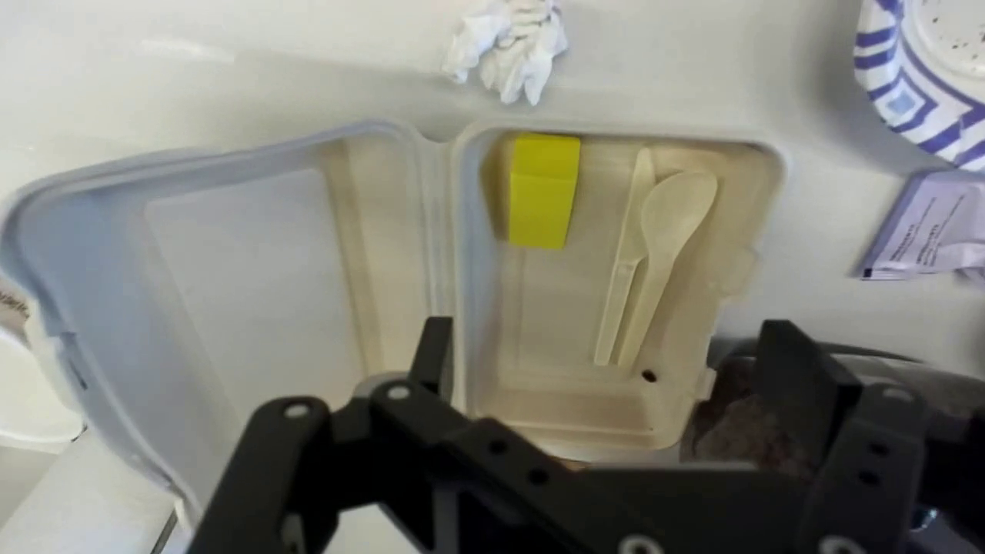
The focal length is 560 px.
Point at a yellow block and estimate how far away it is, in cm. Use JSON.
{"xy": [542, 200], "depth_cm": 27.1}
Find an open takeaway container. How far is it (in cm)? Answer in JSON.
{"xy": [545, 323], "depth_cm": 34.8}
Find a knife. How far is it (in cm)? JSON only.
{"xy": [630, 250], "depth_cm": 29.6}
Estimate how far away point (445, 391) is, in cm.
13.5
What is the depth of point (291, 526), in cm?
8.2
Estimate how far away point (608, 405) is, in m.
0.380
